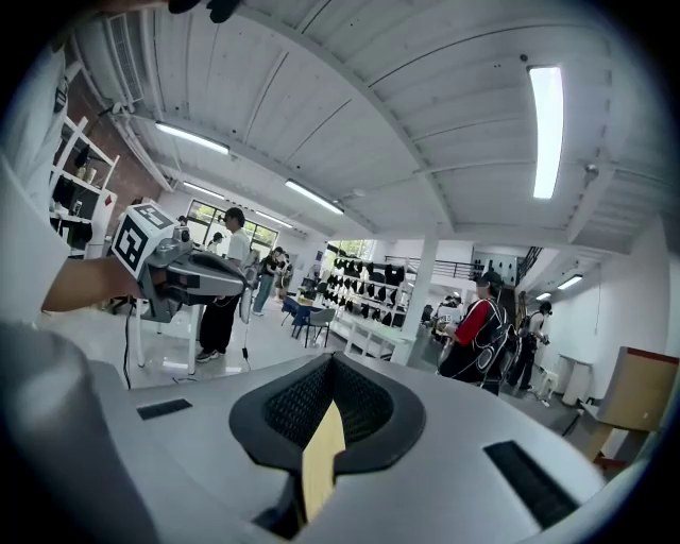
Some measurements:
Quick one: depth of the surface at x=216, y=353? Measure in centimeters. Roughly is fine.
Estimated at 152cm.
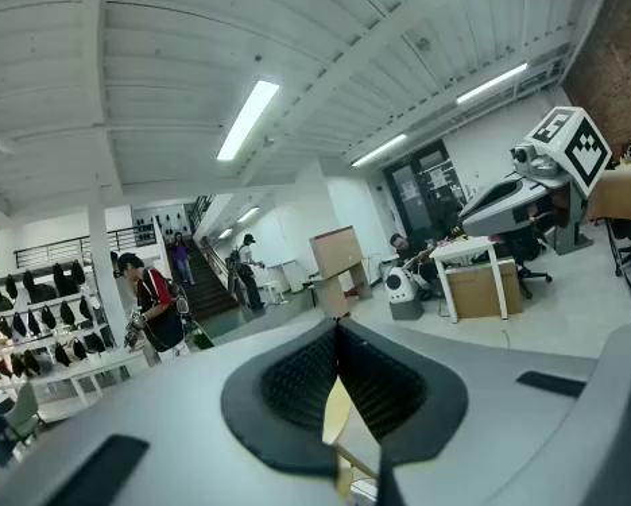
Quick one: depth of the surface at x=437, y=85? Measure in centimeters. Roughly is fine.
Estimated at 209cm.
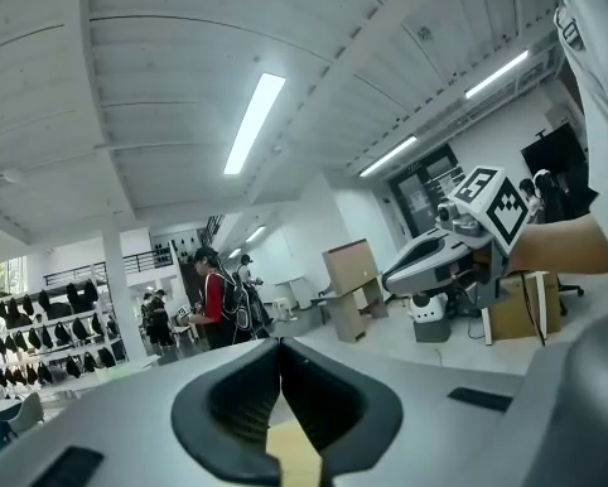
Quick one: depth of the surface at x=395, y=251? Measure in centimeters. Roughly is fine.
Estimated at 426cm.
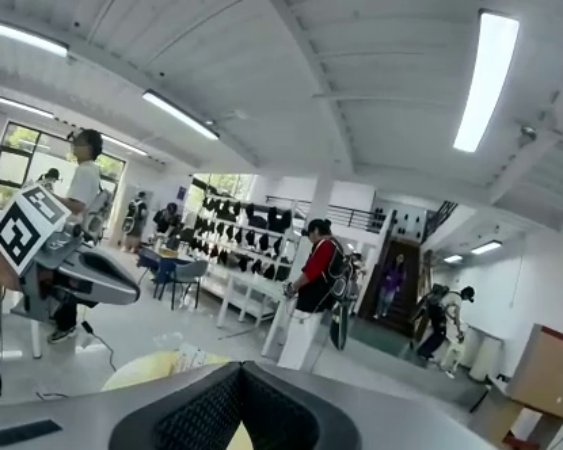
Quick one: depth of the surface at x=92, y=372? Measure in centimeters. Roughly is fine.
Estimated at 86cm.
